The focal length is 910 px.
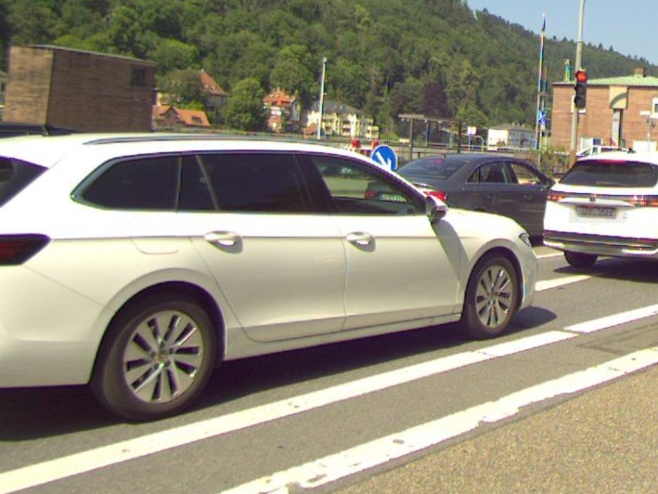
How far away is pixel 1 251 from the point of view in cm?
476

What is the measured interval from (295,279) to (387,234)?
0.81 m

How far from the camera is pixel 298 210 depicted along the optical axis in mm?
5921

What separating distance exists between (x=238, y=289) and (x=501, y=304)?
8.50ft

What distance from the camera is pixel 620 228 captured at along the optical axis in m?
9.83

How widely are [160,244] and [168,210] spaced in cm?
23

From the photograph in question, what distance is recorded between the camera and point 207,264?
536 cm

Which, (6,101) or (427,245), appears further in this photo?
(6,101)

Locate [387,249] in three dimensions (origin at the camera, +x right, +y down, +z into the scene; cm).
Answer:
(40, 2, 628)

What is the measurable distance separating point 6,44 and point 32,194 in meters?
82.5

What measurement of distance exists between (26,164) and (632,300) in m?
5.81

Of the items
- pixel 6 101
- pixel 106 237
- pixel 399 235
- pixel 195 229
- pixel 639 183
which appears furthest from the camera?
pixel 6 101

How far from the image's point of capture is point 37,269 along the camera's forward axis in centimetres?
480

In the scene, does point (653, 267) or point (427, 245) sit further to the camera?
point (653, 267)

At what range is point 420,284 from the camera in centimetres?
656

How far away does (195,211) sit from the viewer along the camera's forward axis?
540 cm

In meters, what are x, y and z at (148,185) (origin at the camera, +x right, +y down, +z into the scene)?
(-0.95, -0.33, 5.27)

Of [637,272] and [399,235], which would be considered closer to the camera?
[399,235]

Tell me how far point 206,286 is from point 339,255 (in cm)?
96

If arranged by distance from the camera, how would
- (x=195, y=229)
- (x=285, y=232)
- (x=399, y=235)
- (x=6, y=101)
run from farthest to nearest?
(x=6, y=101), (x=399, y=235), (x=285, y=232), (x=195, y=229)

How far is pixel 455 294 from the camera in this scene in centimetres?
684

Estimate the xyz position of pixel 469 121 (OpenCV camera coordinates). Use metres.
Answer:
(6.32, -5.46, 41.07)

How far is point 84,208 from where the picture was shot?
5031mm
